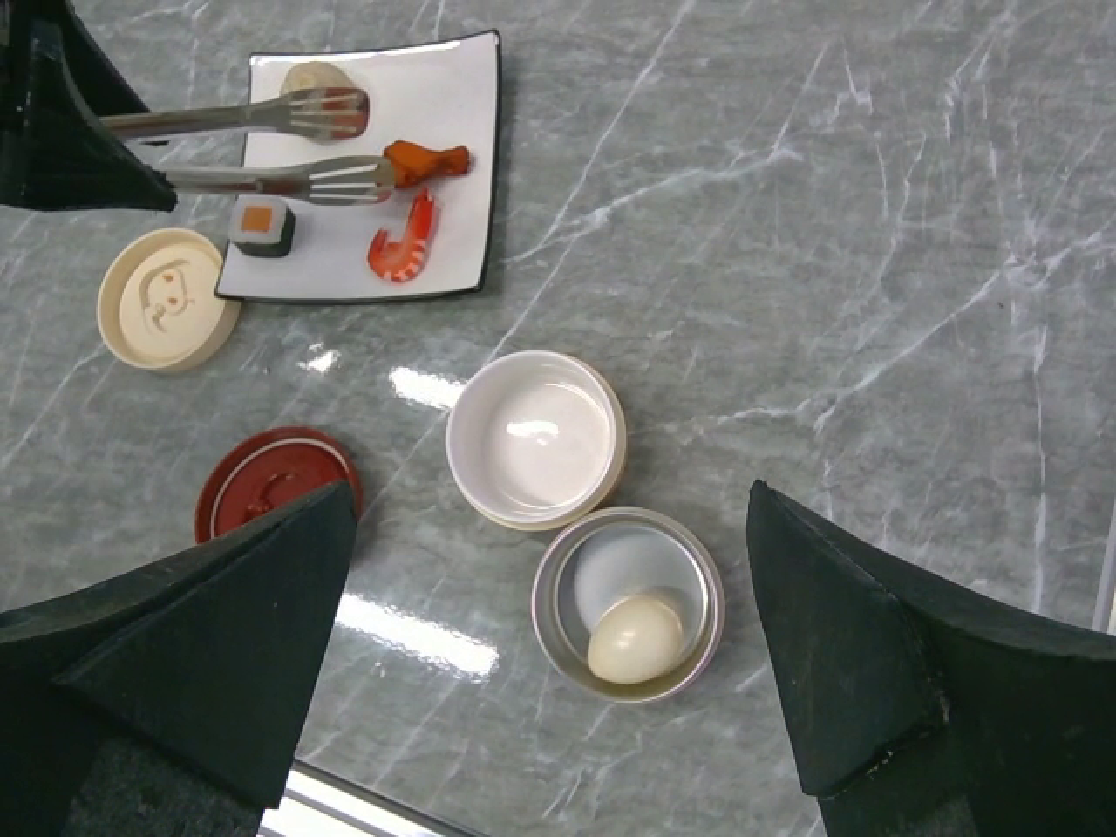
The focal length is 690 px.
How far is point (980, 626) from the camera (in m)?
0.07
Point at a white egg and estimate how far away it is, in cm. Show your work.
Pixel: (637, 635)
Edge pixels: (592, 639), (682, 639)
Size in pixels = 682 − 592 = 90 px
Physical size ≈ 5.4 cm
Distance = focal length × physical size / size in pixels = 690 × 5.4 / 90 = 41.4 cm
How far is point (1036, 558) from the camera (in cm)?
42.0
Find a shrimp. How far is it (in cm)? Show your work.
Pixel: (396, 262)
Edge pixels: (377, 274), (433, 217)
Size in pixels = √((433 − 377)² + (274 − 217)²) = 80 px
Physical size ≈ 6.0 cm
Distance = focal length × physical size / size in pixels = 690 × 6.0 / 80 = 51.8 cm
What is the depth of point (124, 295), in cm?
55.9
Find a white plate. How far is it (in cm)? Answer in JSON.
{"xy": [436, 91], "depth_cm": 53.7}
